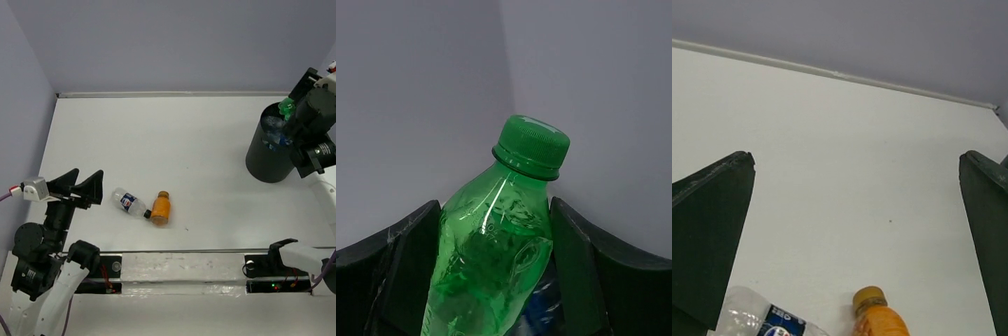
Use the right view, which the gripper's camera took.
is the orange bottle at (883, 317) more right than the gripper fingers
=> Yes
